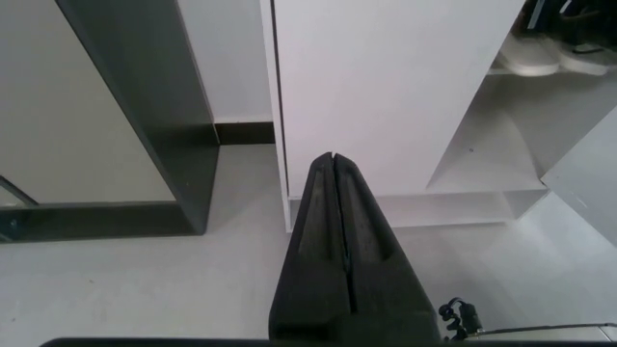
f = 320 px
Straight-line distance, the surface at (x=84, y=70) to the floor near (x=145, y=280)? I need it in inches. 14
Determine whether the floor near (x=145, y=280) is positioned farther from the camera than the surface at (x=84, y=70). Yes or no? Yes
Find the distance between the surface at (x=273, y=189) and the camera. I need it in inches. 25
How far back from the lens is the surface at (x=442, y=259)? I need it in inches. 21
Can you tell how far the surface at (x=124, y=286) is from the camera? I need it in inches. 20
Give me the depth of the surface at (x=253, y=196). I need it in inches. 24
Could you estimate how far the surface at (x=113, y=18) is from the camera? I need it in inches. 12
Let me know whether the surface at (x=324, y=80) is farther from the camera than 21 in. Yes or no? No
